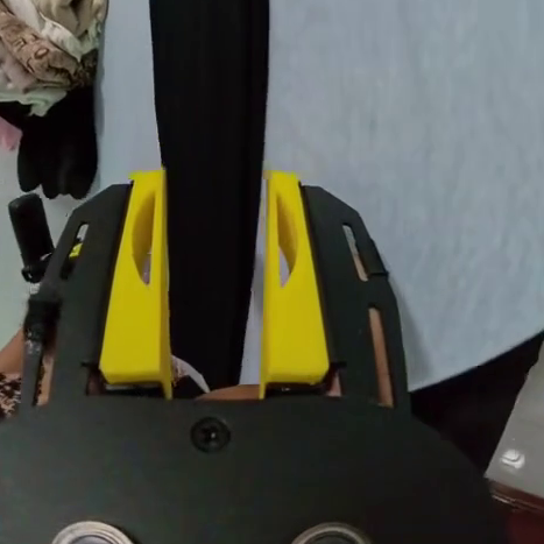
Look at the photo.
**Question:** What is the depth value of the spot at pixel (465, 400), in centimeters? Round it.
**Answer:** approximately 16cm

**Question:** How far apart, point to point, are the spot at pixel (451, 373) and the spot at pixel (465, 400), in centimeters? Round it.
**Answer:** approximately 2cm

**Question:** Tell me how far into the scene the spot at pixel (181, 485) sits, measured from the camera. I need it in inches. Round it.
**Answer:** approximately 2in

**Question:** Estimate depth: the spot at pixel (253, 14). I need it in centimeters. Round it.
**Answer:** approximately 19cm

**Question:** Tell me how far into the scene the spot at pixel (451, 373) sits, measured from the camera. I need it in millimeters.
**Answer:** approximately 161mm

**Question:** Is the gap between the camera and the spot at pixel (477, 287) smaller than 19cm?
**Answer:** yep

